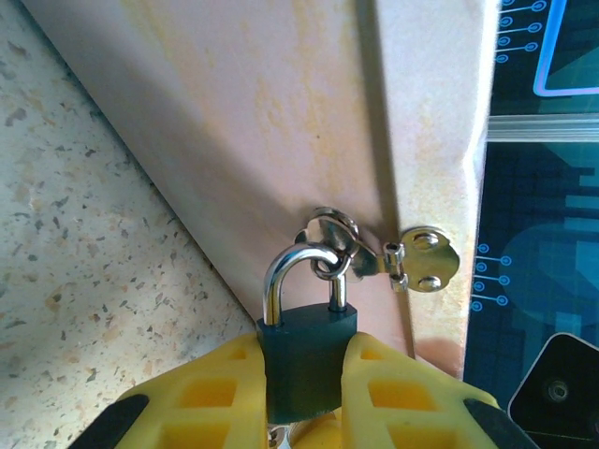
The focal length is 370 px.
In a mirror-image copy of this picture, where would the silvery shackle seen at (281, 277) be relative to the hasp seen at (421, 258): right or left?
Right

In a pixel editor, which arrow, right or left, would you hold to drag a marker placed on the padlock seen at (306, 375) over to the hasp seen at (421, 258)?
Right

